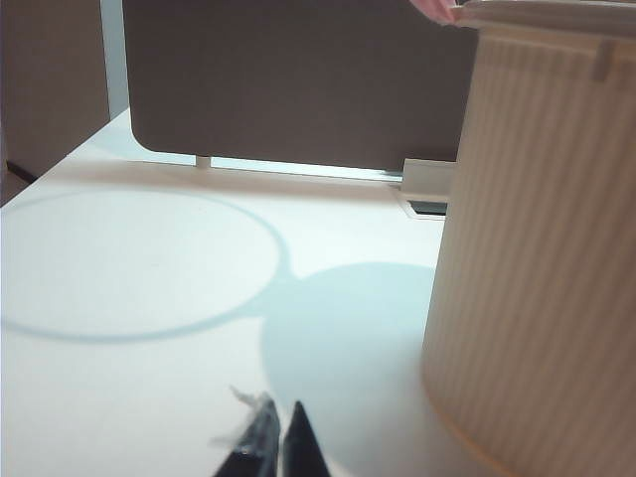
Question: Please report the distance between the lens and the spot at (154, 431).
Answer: 28.2 cm

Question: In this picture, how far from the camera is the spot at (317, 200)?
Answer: 67.3 cm

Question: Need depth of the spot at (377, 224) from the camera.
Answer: 61.5 cm

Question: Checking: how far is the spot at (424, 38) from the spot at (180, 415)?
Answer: 59.9 cm

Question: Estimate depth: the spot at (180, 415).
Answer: 29.5 cm

